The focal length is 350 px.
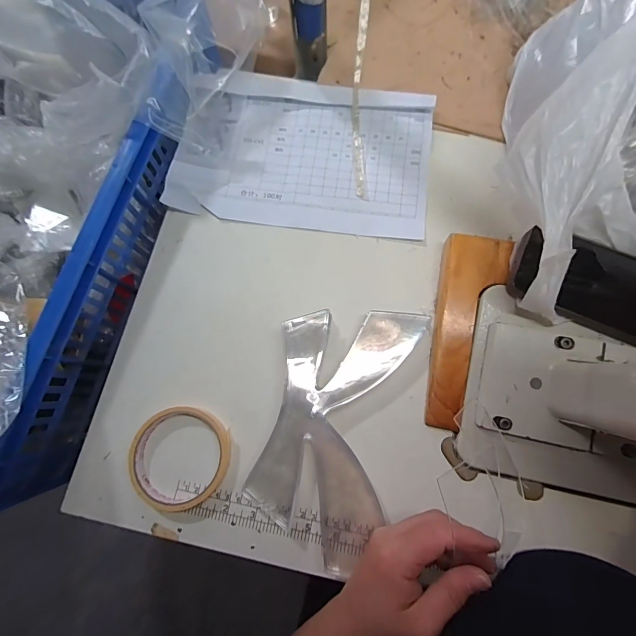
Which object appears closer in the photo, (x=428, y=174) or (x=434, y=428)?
(x=434, y=428)

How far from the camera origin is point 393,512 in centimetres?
31.0

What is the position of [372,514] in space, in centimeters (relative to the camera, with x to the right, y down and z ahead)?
(4.8, 17.5, 30.9)

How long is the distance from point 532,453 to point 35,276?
0.526m

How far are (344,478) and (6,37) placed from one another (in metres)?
0.600

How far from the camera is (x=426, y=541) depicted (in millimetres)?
234

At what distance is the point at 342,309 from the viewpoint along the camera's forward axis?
368 millimetres

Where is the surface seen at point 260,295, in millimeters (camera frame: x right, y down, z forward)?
(-63, -24, 380)

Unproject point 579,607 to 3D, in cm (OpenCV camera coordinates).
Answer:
(22.8, 25.2, 30.1)

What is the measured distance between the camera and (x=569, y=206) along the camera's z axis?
265 millimetres

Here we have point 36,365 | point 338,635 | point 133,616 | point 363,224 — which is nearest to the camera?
point 338,635

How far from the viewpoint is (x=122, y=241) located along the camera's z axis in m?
0.385

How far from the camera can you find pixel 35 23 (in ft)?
1.282

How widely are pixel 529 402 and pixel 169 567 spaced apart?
106.6cm

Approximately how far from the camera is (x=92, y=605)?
101.1cm

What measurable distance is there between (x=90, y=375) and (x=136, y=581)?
36.80 inches

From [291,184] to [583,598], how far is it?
19.24 inches

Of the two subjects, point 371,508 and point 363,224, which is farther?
point 363,224

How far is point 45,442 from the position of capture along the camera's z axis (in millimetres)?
346

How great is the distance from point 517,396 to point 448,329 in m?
0.086

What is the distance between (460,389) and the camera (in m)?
0.333

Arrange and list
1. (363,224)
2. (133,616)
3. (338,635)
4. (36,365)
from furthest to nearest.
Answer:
(133,616)
(363,224)
(36,365)
(338,635)
